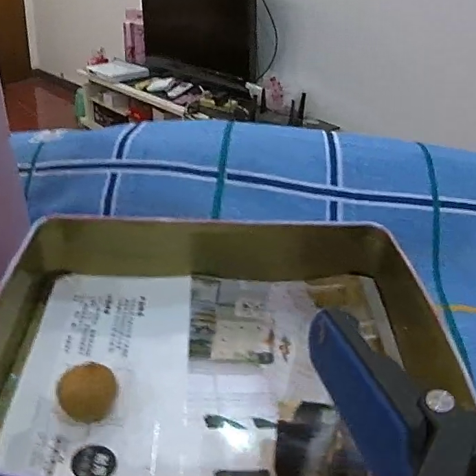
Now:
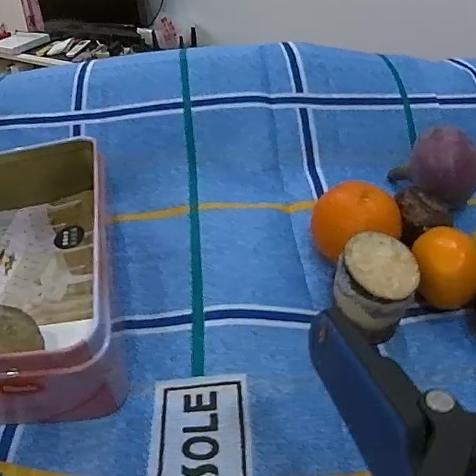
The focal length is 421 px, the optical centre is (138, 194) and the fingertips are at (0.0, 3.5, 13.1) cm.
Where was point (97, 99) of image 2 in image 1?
[352, 179]
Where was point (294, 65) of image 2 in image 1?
out of view
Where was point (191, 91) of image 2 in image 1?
[438, 191]
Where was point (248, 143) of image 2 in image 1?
out of view
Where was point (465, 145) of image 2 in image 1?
out of view
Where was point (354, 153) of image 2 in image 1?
out of view
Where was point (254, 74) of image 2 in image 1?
out of view
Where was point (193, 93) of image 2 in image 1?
[439, 192]
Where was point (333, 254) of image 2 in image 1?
out of view
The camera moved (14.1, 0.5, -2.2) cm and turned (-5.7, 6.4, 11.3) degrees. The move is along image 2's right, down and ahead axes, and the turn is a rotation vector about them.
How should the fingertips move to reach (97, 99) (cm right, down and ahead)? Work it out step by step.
Same point in image 1: (352, 179)
Lens distortion: too large to triangulate
Estimated depth ≈ 29.9 cm
Right of the camera ≈ -3.0 cm
Down from the camera ≈ -6.9 cm
Offset = (right, down, depth) - fingertips = (-3.0, -6.9, 29.9) - (0.0, 3.5, 13.1) = (-3.0, -10.4, 16.8) cm
Between the fingers? no
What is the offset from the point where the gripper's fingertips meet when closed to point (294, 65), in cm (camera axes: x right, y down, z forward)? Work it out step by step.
Same point in image 1: out of view, so can't triangulate
Estimated depth ≈ 27.4 cm
Right of the camera ≈ 11.1 cm
Down from the camera ≈ -9.2 cm
Offset = (right, down, depth) - fingertips = (11.1, -9.2, 27.4) - (0.0, 3.5, 13.1) = (11.1, -12.7, 14.3) cm
Between the fingers? no
